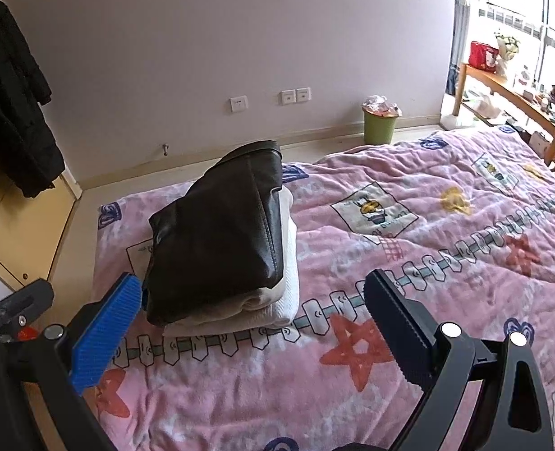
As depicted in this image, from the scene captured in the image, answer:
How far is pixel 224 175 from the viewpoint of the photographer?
57.5 centimetres

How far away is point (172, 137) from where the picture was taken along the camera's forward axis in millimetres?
1553

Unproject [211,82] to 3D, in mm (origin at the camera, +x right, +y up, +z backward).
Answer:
(-357, 785, -1364)

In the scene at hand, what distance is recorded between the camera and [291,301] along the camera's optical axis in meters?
0.527

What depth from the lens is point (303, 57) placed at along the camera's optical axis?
1365 mm

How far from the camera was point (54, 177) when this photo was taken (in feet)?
3.257

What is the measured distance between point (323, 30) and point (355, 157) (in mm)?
944

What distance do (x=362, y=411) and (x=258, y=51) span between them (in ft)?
5.122

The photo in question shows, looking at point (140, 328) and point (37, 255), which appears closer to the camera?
point (140, 328)

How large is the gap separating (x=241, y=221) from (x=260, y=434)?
39.0 cm

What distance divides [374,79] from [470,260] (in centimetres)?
140.4

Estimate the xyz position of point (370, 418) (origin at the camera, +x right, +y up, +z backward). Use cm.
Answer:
(17.5, -35.3, -39.9)

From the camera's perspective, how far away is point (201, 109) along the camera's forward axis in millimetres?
1472

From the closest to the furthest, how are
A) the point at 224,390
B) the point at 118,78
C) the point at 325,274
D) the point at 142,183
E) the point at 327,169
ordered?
1. the point at 224,390
2. the point at 325,274
3. the point at 327,169
4. the point at 118,78
5. the point at 142,183

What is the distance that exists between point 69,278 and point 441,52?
2721mm

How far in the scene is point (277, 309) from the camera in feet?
1.653

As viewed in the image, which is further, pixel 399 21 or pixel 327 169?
pixel 399 21

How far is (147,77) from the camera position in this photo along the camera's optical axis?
1239 mm

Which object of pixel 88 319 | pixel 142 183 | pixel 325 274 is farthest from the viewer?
pixel 142 183

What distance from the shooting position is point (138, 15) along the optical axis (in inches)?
37.96

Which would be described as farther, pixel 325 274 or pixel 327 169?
pixel 327 169

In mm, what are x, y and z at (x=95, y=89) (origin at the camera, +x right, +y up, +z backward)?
(-1011, 742, -1181)

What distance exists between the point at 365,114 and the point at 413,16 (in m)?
0.769
